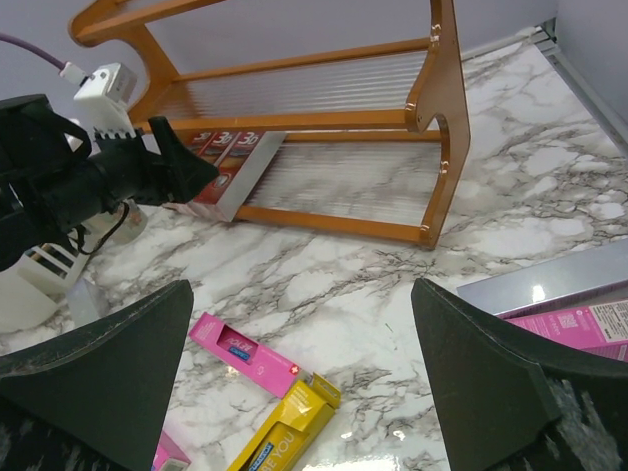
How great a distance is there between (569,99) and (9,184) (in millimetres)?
645

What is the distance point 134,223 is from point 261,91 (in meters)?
0.35

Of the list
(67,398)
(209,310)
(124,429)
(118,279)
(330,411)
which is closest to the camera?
(67,398)

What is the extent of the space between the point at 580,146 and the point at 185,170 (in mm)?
473

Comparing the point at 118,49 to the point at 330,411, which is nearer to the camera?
the point at 330,411

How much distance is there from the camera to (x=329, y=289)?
48.3cm

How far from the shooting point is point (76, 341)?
8.9 centimetres

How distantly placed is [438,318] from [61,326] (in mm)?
710

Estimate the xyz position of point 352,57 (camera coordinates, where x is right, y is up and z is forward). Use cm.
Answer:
(4.8, 22.1, 48.6)

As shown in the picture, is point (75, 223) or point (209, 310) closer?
point (75, 223)

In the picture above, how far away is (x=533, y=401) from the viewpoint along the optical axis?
0.07 meters

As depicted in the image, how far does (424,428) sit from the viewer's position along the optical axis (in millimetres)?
349

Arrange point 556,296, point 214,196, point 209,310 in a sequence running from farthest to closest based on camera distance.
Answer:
1. point 214,196
2. point 209,310
3. point 556,296

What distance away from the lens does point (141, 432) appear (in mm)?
106

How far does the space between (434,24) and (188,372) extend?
481mm

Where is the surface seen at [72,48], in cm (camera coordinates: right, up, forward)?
(-41.5, 32.2, 67.0)

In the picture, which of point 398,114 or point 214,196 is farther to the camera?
point 214,196

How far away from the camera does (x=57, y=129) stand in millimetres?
359

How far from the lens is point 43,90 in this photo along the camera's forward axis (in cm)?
73.2

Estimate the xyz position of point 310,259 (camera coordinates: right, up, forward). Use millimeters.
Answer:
(-5, -32, 523)

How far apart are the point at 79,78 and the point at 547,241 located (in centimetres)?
52.0

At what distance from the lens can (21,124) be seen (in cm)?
33.7

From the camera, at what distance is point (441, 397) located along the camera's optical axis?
0.12 metres
